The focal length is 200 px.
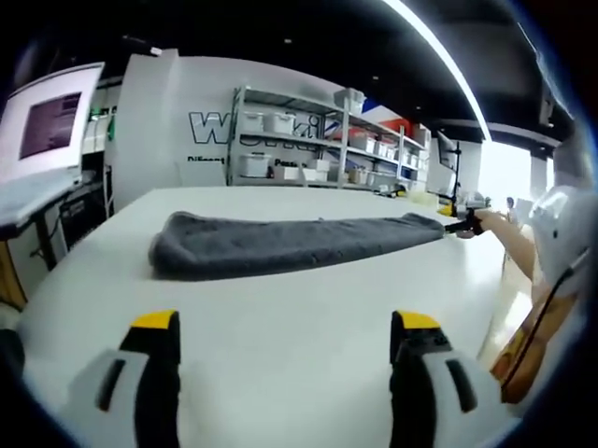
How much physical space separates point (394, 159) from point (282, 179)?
274.9cm

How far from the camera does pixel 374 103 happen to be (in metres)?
3.790

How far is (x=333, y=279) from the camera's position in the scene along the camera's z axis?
261 mm

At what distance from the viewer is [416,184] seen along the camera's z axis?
4379mm

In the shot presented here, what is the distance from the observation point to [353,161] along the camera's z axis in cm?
361.7

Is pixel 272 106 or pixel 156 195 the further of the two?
pixel 272 106

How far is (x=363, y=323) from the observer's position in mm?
177

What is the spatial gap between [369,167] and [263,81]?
8.857ft

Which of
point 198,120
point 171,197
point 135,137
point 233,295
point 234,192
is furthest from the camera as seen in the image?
point 198,120

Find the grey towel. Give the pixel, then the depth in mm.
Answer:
(280, 245), 291 mm

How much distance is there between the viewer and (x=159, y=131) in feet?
6.877

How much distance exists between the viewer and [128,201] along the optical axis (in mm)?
1993

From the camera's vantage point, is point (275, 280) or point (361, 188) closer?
point (275, 280)

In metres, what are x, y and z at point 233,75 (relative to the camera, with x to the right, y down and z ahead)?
(-1.003, -2.423, 2.401)

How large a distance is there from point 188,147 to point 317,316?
2999 mm

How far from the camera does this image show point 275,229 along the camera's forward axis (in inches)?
13.17

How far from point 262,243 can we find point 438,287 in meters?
0.292

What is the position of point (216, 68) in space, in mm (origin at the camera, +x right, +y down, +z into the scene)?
(-1265, -2504, 2231)
